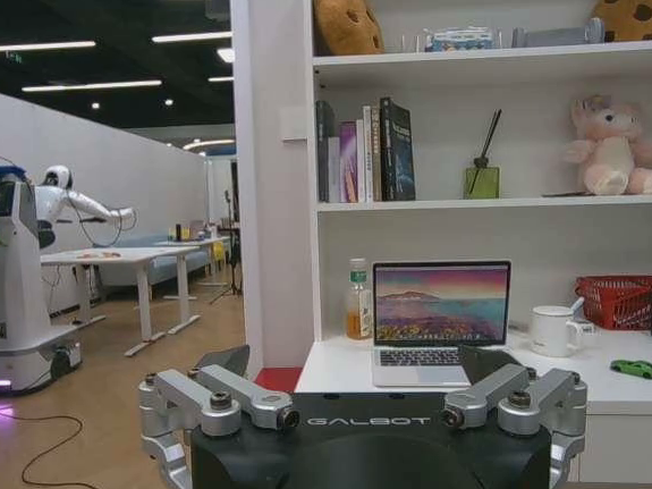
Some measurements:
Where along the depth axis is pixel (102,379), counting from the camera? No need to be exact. roughly 298 cm
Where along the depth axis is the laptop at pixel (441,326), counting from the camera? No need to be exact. roughly 100 cm
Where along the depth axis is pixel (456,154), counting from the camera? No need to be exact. roughly 128 cm
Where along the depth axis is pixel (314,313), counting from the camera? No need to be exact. roughly 112 cm
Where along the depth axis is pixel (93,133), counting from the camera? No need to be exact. roughly 540 cm
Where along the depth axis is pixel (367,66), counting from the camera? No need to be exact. roughly 107 cm
